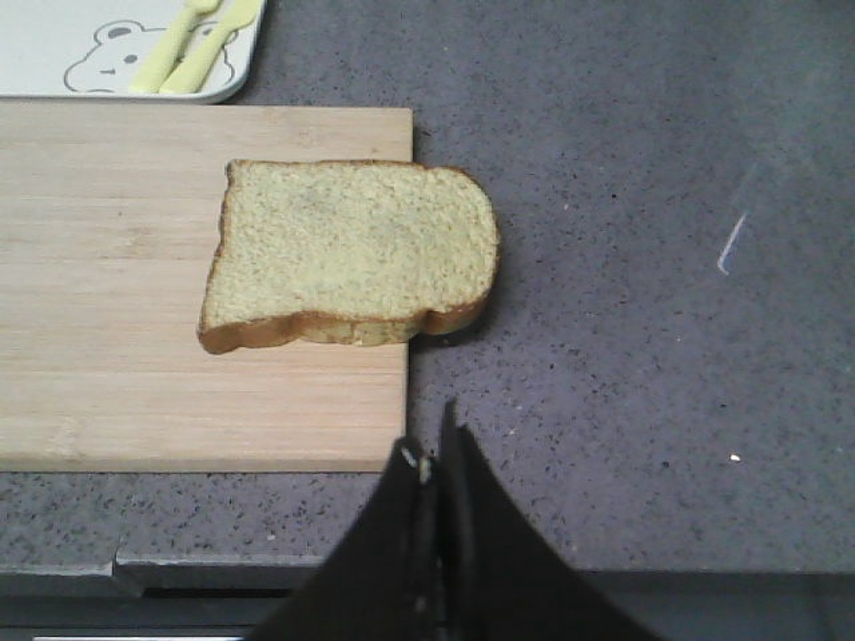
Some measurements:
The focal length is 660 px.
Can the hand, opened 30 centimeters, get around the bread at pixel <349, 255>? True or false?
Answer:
True
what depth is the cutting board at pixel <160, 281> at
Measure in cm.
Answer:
33.0 centimeters
